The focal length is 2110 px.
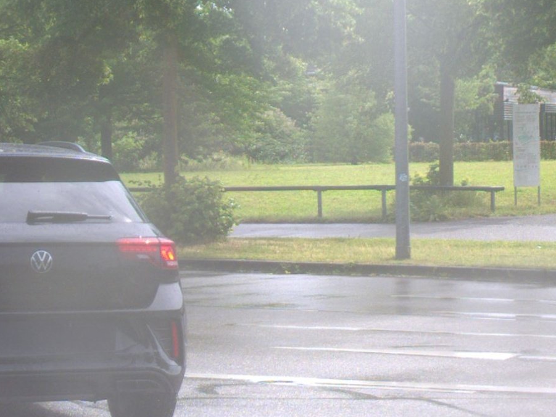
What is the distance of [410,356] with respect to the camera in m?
15.7

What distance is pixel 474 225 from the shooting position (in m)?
37.0

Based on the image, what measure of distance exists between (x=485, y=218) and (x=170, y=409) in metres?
28.7

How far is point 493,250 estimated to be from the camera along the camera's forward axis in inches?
1223

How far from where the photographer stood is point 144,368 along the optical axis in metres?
10.0

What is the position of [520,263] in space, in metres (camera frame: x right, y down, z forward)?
(3.14, 0.70, 27.65)

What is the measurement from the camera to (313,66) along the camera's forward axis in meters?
33.8

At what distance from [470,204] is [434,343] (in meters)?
23.0

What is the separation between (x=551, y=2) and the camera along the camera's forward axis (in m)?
28.2

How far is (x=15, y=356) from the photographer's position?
32.1ft

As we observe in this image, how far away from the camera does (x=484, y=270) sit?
2687 cm

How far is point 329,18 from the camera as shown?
31665 millimetres

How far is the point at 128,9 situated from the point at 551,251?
7.36 meters

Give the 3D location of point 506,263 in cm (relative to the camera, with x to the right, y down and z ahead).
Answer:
(301, 72, 2815)

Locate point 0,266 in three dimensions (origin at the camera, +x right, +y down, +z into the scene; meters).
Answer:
(-1.28, 0.27, 9.72)
